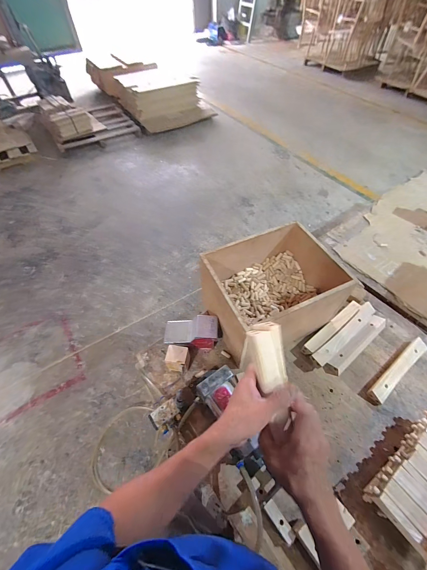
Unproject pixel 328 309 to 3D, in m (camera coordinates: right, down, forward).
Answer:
(0.318, 0.069, 0.702)

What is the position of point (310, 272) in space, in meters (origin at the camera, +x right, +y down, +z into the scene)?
(0.300, -0.037, 0.787)

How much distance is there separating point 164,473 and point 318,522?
231 millimetres

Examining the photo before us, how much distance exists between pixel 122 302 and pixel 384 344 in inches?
63.39

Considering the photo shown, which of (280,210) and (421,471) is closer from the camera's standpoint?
(421,471)

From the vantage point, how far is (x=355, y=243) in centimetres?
103.5

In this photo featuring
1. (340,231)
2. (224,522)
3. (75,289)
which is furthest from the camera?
(75,289)

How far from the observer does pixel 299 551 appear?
498 millimetres

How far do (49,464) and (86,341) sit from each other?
0.674m

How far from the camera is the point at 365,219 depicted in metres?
1.106

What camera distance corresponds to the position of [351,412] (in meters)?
0.666

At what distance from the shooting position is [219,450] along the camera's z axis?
1.203 ft

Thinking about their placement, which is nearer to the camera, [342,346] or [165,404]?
[165,404]

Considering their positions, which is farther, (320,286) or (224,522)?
(320,286)

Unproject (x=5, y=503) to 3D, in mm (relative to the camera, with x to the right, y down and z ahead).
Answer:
(-963, 1012, 1146)

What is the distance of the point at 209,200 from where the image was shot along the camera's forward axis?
2.690m

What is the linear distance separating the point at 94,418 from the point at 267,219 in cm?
206.8

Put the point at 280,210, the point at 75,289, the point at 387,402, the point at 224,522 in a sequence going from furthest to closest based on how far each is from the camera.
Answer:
1. the point at 280,210
2. the point at 75,289
3. the point at 387,402
4. the point at 224,522

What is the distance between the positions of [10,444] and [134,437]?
62.9cm

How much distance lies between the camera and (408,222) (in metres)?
1.107

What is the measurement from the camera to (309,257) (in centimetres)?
76.9

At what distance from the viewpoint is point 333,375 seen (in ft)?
2.353

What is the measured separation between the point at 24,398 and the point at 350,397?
1669 mm
